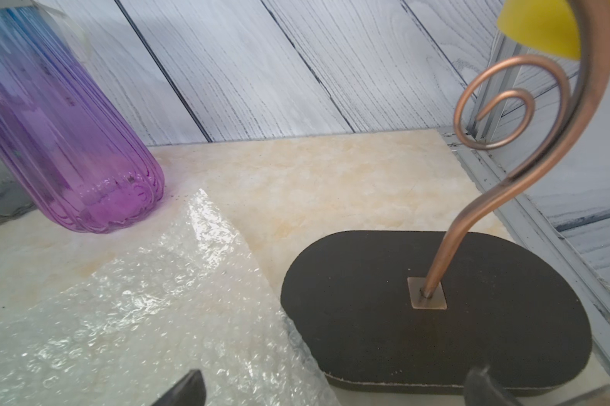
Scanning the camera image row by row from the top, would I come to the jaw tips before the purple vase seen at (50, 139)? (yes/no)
no
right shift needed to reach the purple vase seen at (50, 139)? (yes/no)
no
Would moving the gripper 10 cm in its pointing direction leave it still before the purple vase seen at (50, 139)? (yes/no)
yes
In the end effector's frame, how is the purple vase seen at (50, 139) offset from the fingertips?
left 23.7 cm, up 4.9 cm, forward 15.4 cm
